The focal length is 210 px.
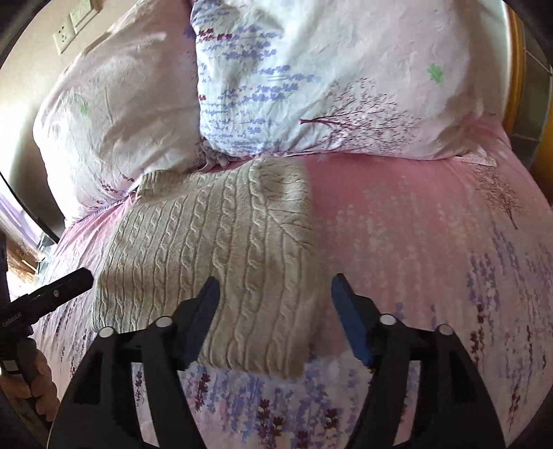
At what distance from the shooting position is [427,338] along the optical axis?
0.199ft

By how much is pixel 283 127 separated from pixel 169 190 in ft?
0.621

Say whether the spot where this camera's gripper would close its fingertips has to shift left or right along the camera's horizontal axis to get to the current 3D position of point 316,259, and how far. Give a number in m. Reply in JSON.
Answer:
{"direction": "right", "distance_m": 0.027}

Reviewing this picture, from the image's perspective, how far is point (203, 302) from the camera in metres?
0.091

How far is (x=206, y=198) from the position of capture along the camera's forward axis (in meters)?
0.208

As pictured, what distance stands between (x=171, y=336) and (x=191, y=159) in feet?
0.949

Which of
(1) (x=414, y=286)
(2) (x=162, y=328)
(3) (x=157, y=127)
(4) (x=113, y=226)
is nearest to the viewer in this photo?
(2) (x=162, y=328)

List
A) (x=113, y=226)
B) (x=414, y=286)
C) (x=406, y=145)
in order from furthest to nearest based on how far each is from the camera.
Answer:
1. (x=113, y=226)
2. (x=406, y=145)
3. (x=414, y=286)

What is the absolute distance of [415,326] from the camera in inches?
5.18

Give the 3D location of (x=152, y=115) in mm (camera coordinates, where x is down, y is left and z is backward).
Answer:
(-161, 182, -245)

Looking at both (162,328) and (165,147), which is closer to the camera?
(162,328)

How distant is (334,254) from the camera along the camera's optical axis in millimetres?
194

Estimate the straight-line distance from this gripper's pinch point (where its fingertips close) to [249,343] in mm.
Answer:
43

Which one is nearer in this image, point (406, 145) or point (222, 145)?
point (406, 145)

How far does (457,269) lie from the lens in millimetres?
146

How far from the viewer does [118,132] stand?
23.7 centimetres

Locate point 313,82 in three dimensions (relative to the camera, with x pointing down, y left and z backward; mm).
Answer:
(-153, -40, -190)

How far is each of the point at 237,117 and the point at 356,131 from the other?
0.478 feet

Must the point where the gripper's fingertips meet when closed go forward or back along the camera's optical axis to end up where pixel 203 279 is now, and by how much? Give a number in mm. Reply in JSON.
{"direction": "forward", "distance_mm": 26}

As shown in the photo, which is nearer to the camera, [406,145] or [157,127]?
[406,145]

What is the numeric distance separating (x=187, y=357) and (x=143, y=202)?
0.250m

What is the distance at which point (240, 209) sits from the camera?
0.630ft

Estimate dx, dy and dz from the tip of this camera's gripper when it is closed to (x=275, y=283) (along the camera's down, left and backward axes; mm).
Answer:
(5, 1, -16)

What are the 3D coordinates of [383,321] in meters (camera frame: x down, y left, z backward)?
(0.040, -0.044, -0.072)

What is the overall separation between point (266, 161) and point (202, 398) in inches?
9.94

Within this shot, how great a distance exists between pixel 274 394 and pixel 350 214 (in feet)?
0.618

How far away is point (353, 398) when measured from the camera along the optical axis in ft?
0.364
